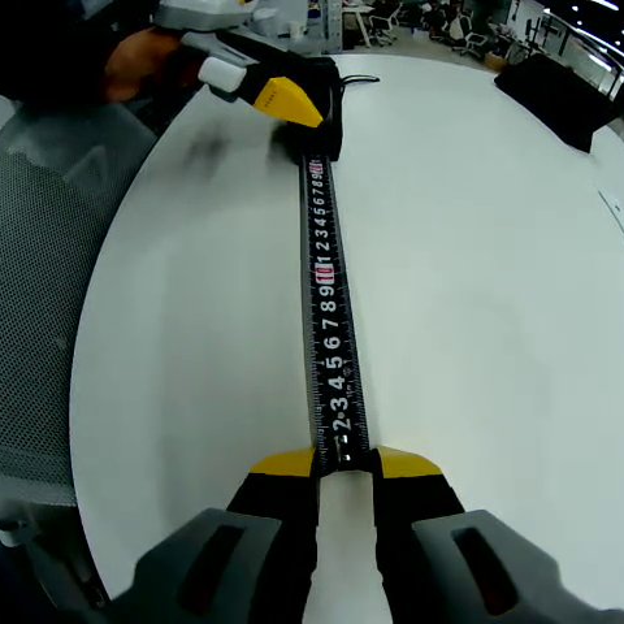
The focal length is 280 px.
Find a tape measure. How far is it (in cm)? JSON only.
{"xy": [337, 403], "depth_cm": 12.0}
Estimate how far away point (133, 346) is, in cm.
14.8
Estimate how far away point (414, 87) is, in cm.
28.1
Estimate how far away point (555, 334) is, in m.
0.144
